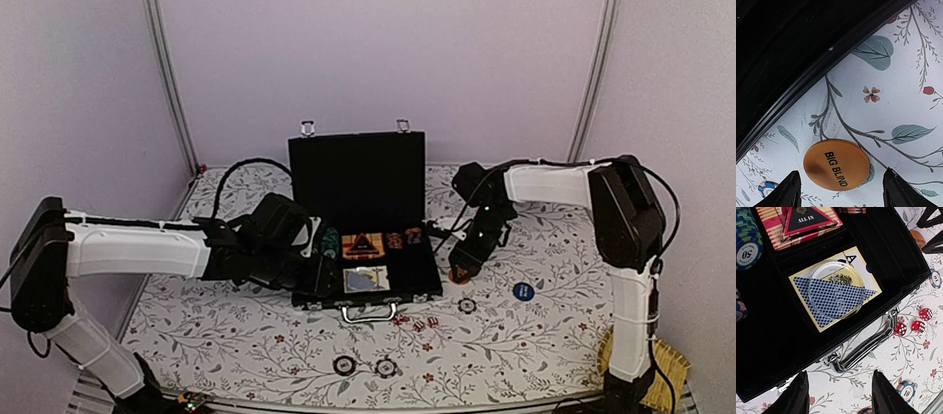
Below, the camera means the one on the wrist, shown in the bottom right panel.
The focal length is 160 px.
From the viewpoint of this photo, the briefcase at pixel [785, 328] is 6.1 inches away.
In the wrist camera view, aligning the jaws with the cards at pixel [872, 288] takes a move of 1.5 inches right and 0.6 inches up.
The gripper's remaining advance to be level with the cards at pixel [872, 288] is 4.5 inches.
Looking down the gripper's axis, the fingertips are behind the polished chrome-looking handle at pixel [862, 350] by 3.2 inches.
